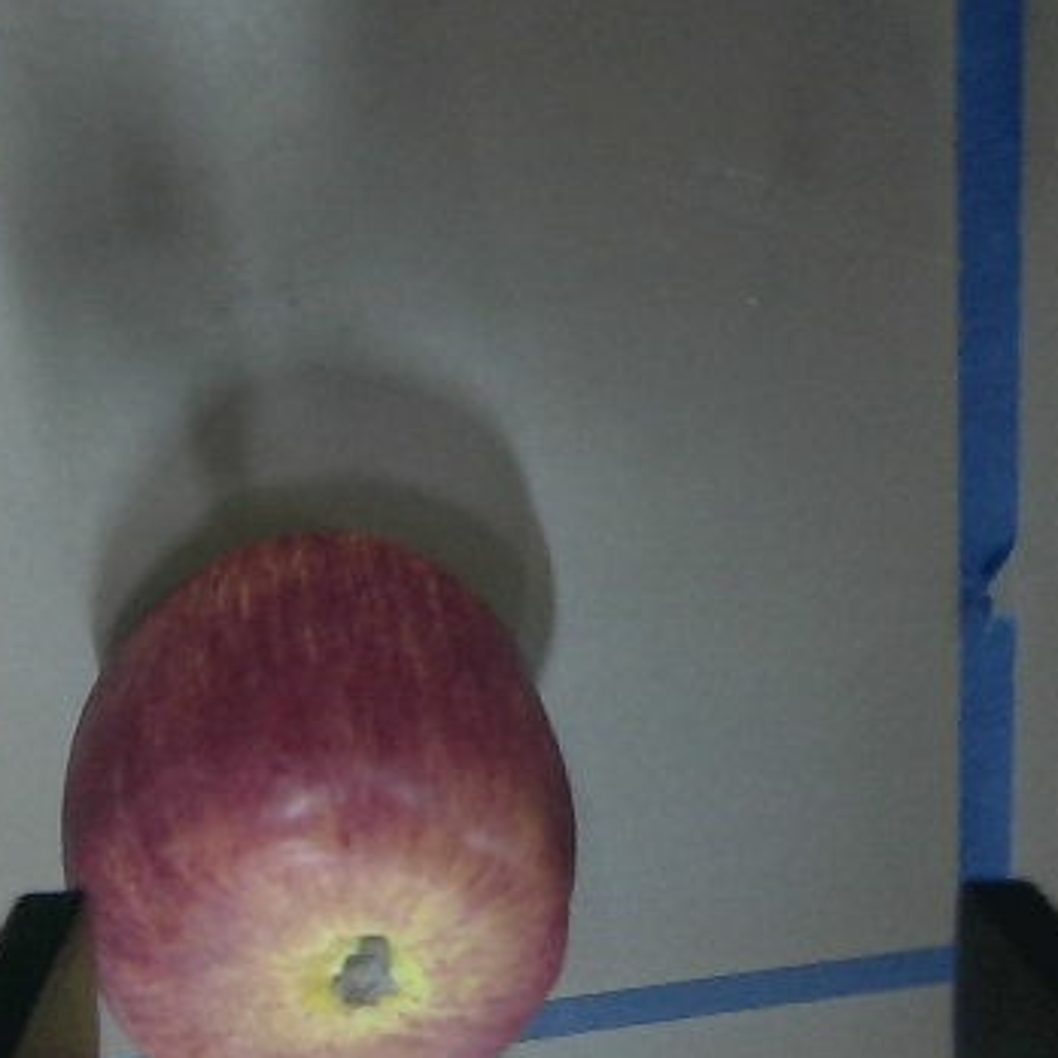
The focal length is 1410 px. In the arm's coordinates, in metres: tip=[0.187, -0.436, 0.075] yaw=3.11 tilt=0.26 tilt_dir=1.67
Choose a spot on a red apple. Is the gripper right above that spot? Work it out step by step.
Red apple: pixel (320, 828)
Spot straight below the gripper: (493, 764)
Error right in the picture ≈ -0.023 m
Error up in the picture ≈ -0.003 m
Picture right, in the arm's axes = (cos(yaw), sin(yaw)) = (cos(3.11), sin(3.11)) = (-1.000, 0.032)
Picture up, in the arm's axes = (-sin(yaw), cos(yaw)) = (-0.032, -1.000)
Move = error right × picture right + error up × picture up = -0.023 × (-1.000, 0.032) + (-0.003) × (-0.032, -1.000) = (0.023, 0.002) m
Target = tip + move = (0.187, -0.436) + (0.023, 0.002) = (0.210, -0.434) m
Length of the move = √(0.023² + 0.002²) = 0.023 m
Lined up (within 0.02 m)? 0.023 ≥ 0.02, so no
